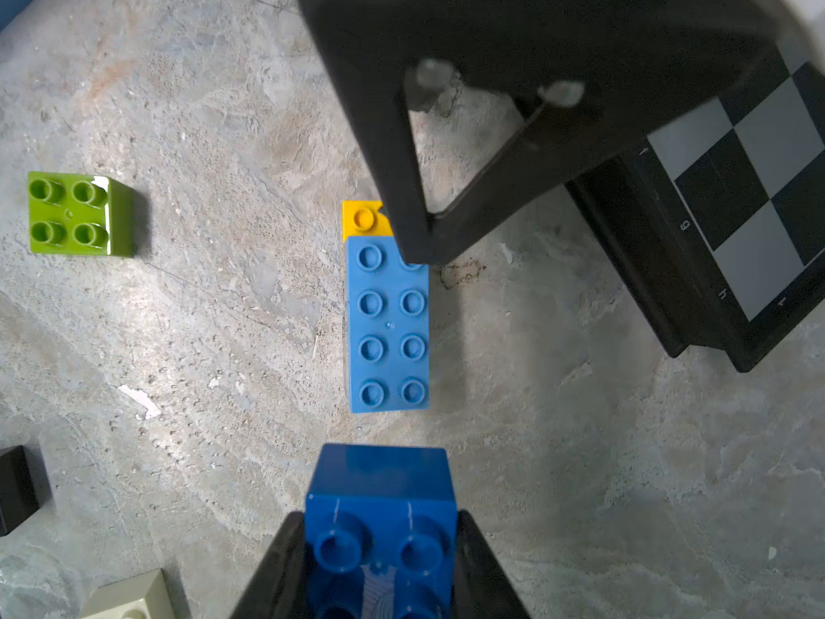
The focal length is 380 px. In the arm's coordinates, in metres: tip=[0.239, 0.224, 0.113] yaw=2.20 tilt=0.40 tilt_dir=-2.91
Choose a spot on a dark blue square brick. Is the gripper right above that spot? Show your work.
Dark blue square brick: at (380, 543)
Where the gripper would land: (375, 530)
Gap right in the picture ≈ -0.001 m
Gap up in the picture ≈ 0.008 m, after correcting for the viewing angle (in raw pixels, the point is below the landing spot)
Picture right, in the arm's axes = (cos(yaw), sin(yaw)) = (cos(2.20), sin(2.20)) = (-0.589, 0.808)
Picture up, in the arm's axes = (-sin(yaw), cos(yaw)) = (-0.808, -0.589)
Move = gap right × picture right + gap up × picture up = -0.001 × (-0.589, 0.808) + 0.008 × (-0.808, -0.589) = (-0.006, -0.006) m
Target = tip + move = (0.239, 0.224) + (-0.006, -0.006) = (0.233, 0.218) m
Length of the move = √((-0.006)² + (-0.006)²) = 0.008 m
Lined up (within 0.02 m)? 0.008 < 0.02, so yes
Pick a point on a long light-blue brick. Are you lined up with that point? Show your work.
Long light-blue brick: at (386, 326)
Where the gripper would land: (375, 530)
Gap right in the picture ≈ 0.013 m
Gap up in the picture ≈ 0.042 m
Picture right, in the arm's axes = (cos(yaw), sin(yaw)) = (cos(2.20), sin(2.20)) = (-0.589, 0.808)
Picture up, in the arm's axes = (-sin(yaw), cos(yaw)) = (-0.808, -0.589)
Move = gap right × picture right + gap up × picture up = 0.013 × (-0.589, 0.808) + 0.042 × (-0.808, -0.589) = (-0.042, -0.014) m
Target = tip + move = (0.239, 0.224) + (-0.042, -0.014) = (0.197, 0.210) m
Length of the move = √((-0.042)² + (-0.014)²) = 0.044 m
Lined up (within 0.02 m)? 0.044 ≥ 0.02, so no
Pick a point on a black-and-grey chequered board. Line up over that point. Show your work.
Black-and-grey chequered board: at (786, 186)
Where the gripper would land: (375, 530)
Gap right in the picture ≈ 0.221 m
Gap up in the picture ≈ 0.104 m
Picture right, in the arm's axes = (cos(yaw), sin(yaw)) = (cos(2.20), sin(2.20)) = (-0.589, 0.808)
Picture up, in the arm's axes = (-sin(yaw), cos(yaw)) = (-0.808, -0.589)
Move = gap right × picture right + gap up × picture up = 0.221 × (-0.589, 0.808) + 0.104 × (-0.808, -0.589) = (-0.214, 0.117) m
Target = tip + move = (0.239, 0.224) + (-0.214, 0.117) = (0.025, 0.341) m
Length of the move = √((-0.214)² + 0.117²) = 0.244 m
Lined up to begin with (within 0.02 m)? 0.244 ≥ 0.02, so no
